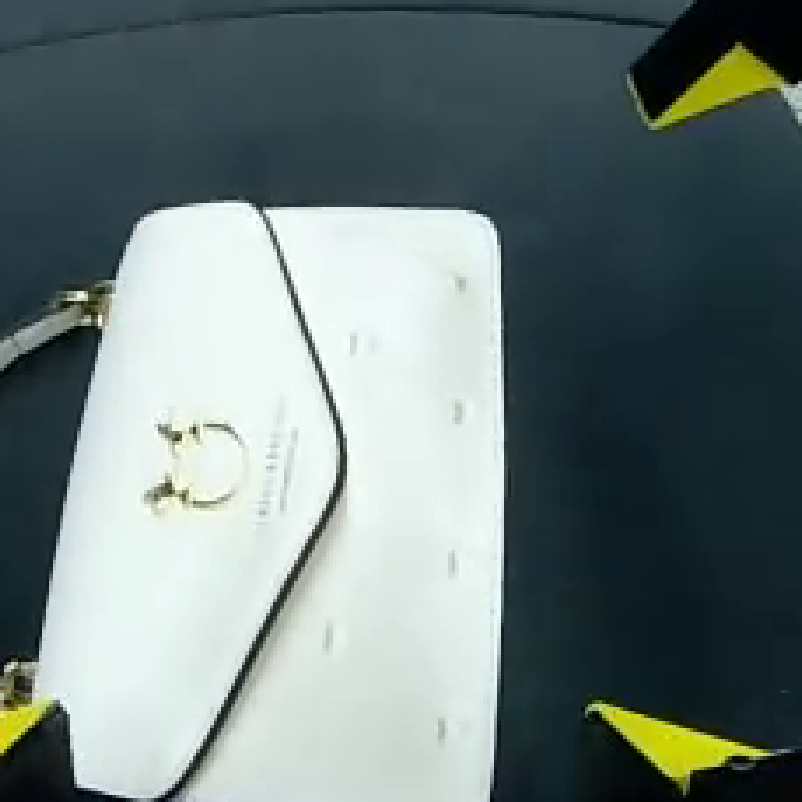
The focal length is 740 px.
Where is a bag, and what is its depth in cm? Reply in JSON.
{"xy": [271, 625], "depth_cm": 20.1}
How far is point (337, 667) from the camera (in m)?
0.197
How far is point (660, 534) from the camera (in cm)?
27.0
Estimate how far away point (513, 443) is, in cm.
28.2
